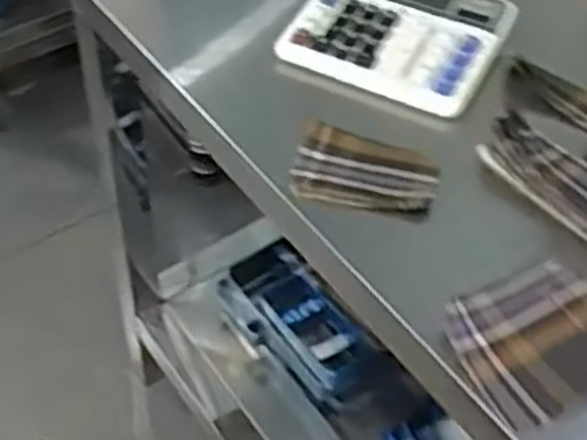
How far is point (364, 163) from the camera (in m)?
0.77
